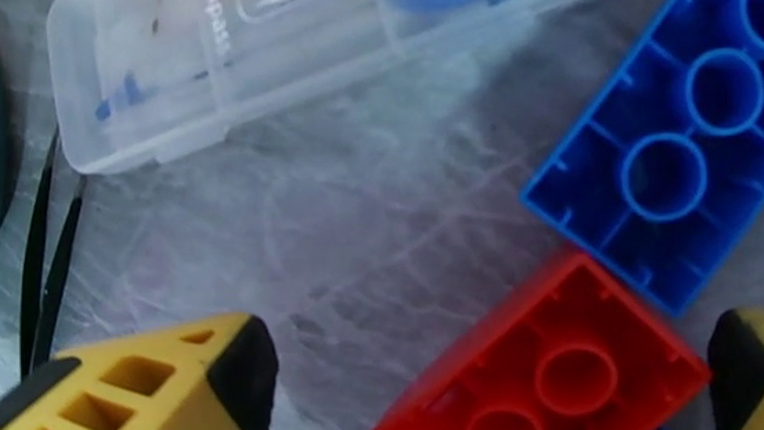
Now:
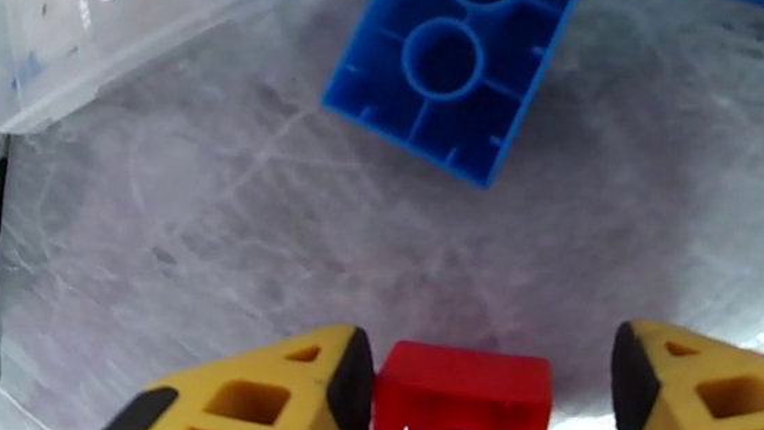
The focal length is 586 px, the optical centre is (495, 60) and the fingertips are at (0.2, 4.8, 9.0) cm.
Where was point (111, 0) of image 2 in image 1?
[262, 22]
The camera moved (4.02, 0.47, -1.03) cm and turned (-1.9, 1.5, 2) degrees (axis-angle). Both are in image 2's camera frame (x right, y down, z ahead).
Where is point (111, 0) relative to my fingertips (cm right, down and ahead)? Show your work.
In image 1: (262, 22)
Lens distortion: too large to triangulate
Estimated depth ≈ 10.6 cm
Right of the camera ≈ -8.5 cm
Down from the camera ≈ -1.3 cm
From the fingertips = (right, down, depth) - fingertips = (-8.5, -1.3, 10.6) - (0.2, 4.8, 9.0) = (-8.7, -6.1, 1.6) cm
Between the fingers? no
